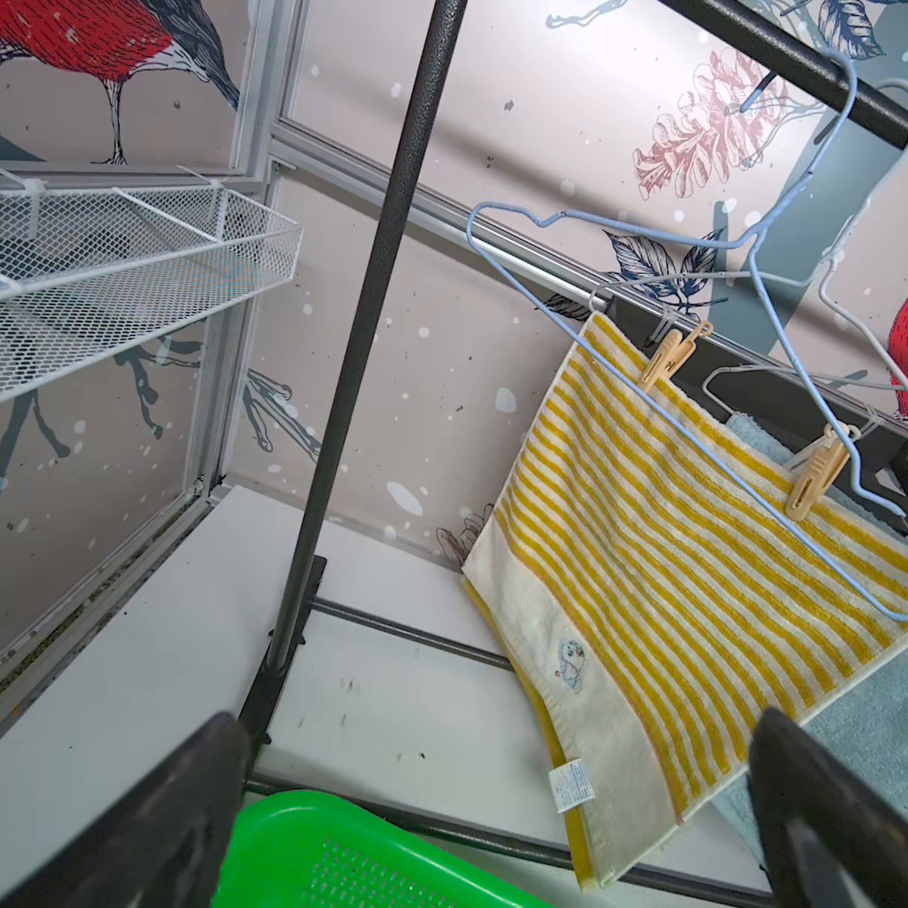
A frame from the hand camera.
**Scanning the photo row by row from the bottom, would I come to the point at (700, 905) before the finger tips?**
yes

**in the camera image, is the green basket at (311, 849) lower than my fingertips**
yes

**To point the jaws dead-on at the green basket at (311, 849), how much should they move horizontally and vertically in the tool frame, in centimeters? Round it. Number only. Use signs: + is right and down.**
(-12, 30)

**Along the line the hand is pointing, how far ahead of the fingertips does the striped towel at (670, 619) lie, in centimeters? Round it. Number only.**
26

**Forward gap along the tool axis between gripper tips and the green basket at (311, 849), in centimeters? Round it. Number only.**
13

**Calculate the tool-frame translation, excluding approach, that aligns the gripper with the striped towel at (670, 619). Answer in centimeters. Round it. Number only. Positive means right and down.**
(15, 23)

